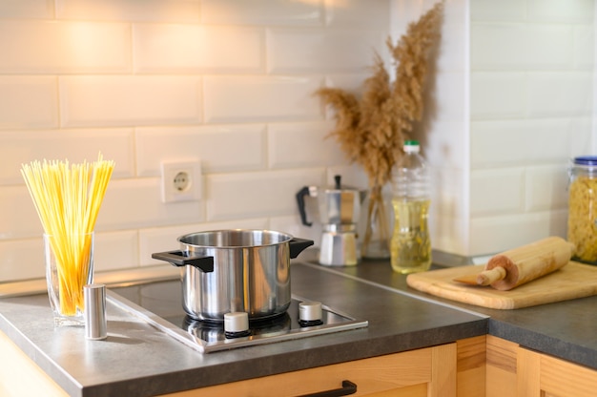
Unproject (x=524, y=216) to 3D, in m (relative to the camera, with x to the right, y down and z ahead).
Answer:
(0.55, 0.04, 2.07)

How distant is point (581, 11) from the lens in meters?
2.09

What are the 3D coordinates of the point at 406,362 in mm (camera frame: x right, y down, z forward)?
(179, 271, 1405)

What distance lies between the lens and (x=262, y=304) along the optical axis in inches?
56.4

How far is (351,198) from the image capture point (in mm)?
1958

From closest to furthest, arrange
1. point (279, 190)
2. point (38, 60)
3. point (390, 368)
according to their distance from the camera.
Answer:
point (390, 368)
point (38, 60)
point (279, 190)

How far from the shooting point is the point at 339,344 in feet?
4.34

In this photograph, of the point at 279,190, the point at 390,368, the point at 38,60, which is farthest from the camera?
the point at 279,190

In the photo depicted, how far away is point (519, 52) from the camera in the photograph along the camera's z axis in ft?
6.62

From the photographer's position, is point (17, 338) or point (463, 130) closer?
point (17, 338)

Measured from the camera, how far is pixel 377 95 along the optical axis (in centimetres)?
202

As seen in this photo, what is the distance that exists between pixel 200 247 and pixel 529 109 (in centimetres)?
100

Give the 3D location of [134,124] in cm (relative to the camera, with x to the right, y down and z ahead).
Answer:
(-35, -16, 182)

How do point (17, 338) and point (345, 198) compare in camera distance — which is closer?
point (17, 338)

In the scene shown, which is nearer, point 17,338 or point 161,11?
point 17,338

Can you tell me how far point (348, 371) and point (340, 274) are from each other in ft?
1.82

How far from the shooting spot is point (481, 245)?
2.01 meters

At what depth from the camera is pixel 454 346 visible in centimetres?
145

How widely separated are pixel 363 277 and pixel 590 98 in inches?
30.7

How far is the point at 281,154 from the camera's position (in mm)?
2014

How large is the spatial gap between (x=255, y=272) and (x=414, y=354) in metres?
0.30

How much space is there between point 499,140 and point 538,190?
181 millimetres

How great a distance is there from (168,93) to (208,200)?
0.85 ft
